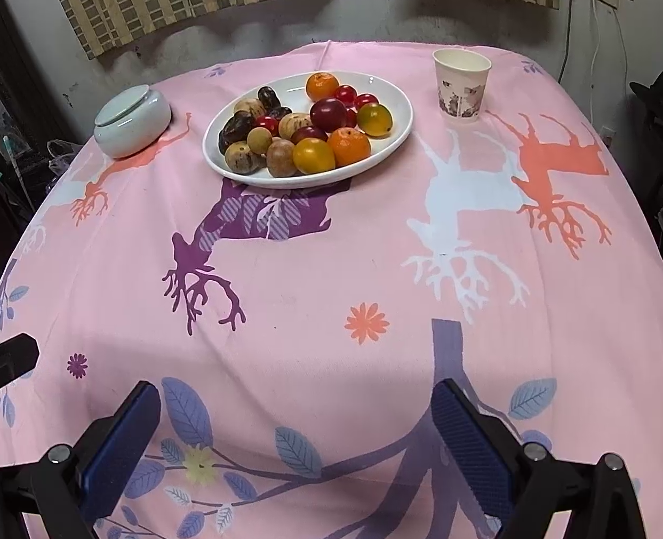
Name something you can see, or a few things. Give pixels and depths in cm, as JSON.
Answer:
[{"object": "pink tablecloth", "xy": [355, 273], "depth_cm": 27.4}, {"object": "paper cup", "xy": [460, 85], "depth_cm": 31.8}, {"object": "pale green lidded ceramic jar", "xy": [133, 121], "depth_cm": 40.2}, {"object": "white oval plate", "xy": [401, 101], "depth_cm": 36.4}]

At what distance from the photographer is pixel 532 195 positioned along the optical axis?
0.284 meters

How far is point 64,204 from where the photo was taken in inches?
15.76

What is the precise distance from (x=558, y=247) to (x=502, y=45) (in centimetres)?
95.5

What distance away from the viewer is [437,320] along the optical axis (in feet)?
0.789

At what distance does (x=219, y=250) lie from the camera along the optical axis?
30.7cm

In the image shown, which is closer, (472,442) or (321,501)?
(472,442)

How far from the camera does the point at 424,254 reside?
27.4cm

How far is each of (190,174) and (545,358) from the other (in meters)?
0.431

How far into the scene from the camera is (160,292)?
289 millimetres

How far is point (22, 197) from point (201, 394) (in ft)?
5.600

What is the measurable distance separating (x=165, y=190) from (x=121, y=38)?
0.878m

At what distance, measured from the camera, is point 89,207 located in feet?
1.263

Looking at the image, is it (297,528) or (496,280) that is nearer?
(297,528)

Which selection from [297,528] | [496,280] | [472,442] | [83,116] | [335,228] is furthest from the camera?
[83,116]

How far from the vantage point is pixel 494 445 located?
0.229 ft

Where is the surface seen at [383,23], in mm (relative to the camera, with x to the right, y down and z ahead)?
(185, -770, 809)

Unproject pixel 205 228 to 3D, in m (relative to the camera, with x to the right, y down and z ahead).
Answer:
(-0.131, -0.045, 0.325)
